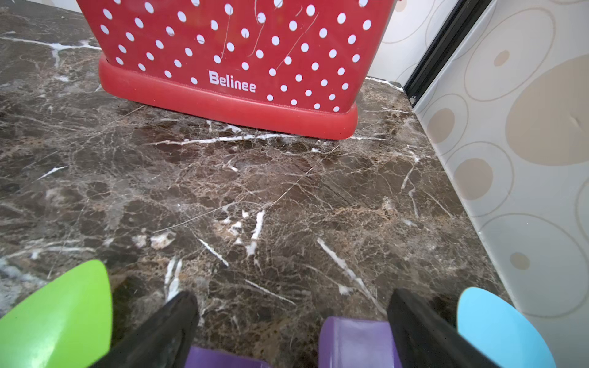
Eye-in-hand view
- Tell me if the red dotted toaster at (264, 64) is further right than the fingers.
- no
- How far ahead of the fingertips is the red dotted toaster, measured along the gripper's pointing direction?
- 14 cm
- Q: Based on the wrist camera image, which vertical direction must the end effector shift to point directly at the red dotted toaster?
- up
